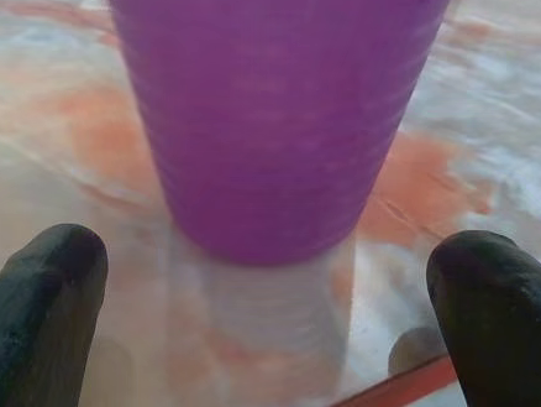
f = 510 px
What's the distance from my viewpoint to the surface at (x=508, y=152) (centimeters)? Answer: 17.4 centimeters from the camera.
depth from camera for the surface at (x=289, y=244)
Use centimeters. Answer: The camera is 12.0 centimeters from the surface at (x=289, y=244).
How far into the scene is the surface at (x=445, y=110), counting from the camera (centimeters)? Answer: The depth is 19.5 centimeters.
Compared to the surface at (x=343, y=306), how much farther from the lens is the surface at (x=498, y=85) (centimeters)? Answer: 9.3 centimeters behind.
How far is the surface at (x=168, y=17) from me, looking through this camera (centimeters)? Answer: I'd say 8.9 centimeters.
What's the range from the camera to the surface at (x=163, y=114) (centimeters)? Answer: Around 9.9 centimeters.
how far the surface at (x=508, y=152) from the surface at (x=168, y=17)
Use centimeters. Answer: It's about 13.0 centimeters.
